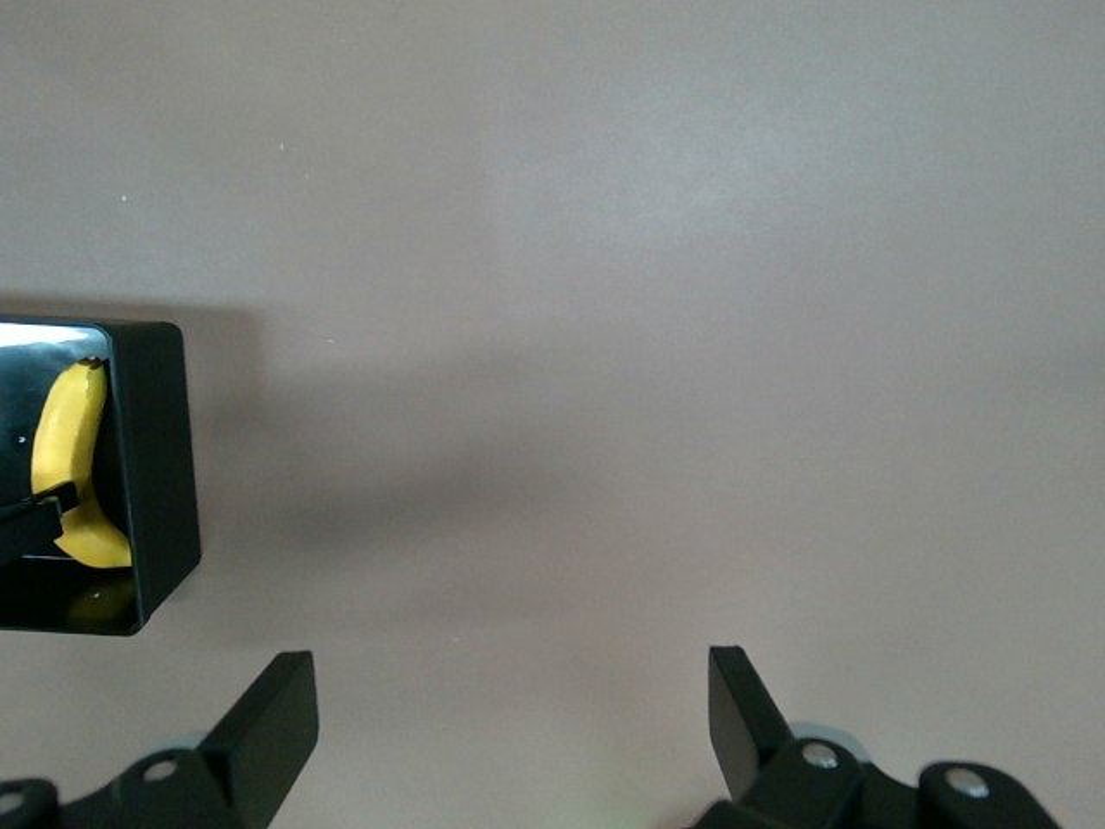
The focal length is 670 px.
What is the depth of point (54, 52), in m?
0.51
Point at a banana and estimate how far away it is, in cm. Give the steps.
Location: (66, 430)
Opposite edges: (61, 374), (87, 564)
Apparent span = √((87 - 61)² + (564 - 374)²) = 192 px
Actual span ≈ 15.9 cm
Depth = focal length · actual span / apparent span = 670 · 15.9 / 192 = 55.5 cm
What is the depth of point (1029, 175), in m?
0.51
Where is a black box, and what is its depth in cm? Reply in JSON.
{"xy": [144, 479], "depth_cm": 49.8}
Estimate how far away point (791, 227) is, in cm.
52.0
